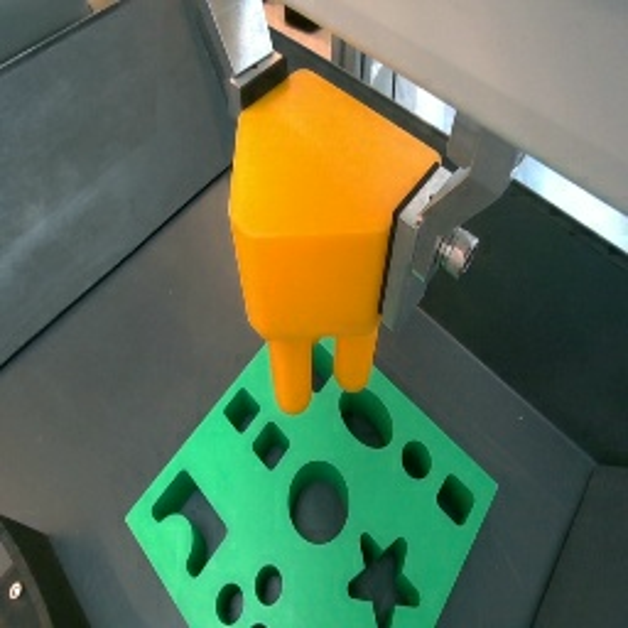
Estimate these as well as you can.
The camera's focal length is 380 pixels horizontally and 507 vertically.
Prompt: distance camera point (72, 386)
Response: 434 mm

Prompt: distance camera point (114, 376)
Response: 437 mm

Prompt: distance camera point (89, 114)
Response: 465 mm

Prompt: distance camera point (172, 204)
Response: 538 mm

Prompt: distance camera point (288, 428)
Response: 355 mm

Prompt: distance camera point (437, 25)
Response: 69 mm

